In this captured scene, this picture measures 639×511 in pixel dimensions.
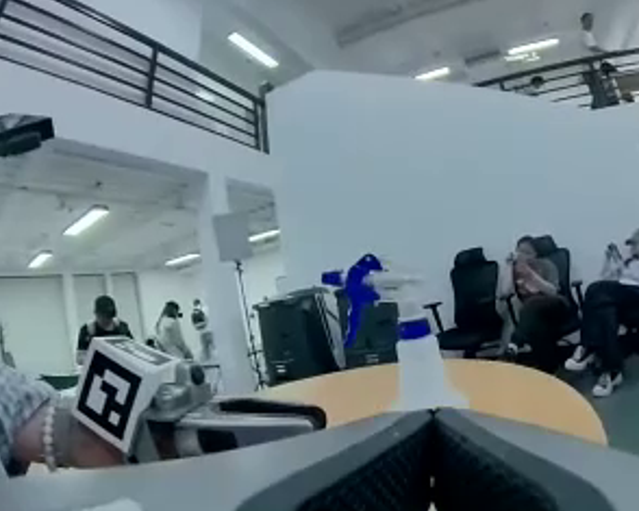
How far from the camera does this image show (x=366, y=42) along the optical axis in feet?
16.45

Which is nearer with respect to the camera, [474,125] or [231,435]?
[231,435]

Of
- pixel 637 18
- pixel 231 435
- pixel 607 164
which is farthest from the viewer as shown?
pixel 637 18

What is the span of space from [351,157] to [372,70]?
12.331 feet

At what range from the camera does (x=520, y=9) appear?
386.6cm

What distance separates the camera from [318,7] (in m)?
4.37

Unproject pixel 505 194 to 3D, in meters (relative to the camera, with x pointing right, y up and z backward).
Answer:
(1.453, 0.507, -2.307)

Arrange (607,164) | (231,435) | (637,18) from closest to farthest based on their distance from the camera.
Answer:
1. (231,435)
2. (607,164)
3. (637,18)

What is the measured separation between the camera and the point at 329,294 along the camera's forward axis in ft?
9.37

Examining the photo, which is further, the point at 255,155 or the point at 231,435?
the point at 255,155

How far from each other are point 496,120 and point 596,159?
914 millimetres

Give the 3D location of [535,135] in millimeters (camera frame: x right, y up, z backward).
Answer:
(1691, 1017, -2178)

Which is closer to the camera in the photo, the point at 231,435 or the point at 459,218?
the point at 231,435

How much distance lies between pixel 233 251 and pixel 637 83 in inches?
200.27

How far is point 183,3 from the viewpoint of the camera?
3275 millimetres

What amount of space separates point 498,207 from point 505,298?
765 mm

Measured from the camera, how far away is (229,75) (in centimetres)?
518.6

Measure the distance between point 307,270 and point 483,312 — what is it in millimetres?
1735

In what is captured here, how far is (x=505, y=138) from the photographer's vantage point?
7.579ft

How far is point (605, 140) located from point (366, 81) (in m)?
2.27

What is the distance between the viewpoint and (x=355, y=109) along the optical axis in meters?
3.05

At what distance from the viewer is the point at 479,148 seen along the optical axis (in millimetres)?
2426

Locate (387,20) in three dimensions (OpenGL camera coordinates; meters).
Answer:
(0.832, 3.755, -4.577)
